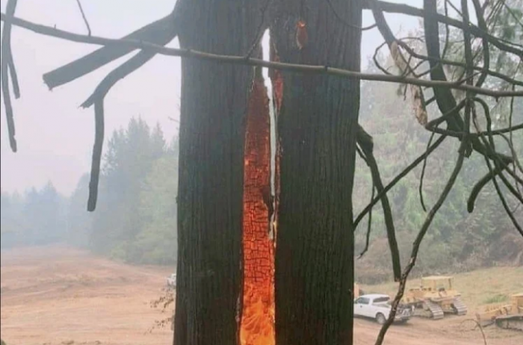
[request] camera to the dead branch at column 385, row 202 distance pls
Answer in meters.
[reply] 4.6
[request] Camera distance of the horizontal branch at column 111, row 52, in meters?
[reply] 4.2
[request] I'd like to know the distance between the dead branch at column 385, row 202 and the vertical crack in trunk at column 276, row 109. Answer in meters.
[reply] 1.0
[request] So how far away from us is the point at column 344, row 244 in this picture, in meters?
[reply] 4.1
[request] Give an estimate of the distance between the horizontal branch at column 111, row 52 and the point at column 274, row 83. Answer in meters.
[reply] 0.9
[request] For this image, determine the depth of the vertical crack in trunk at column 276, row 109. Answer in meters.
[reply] 4.1
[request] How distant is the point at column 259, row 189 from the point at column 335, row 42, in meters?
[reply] 0.9
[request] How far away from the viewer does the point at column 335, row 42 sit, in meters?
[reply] 4.1
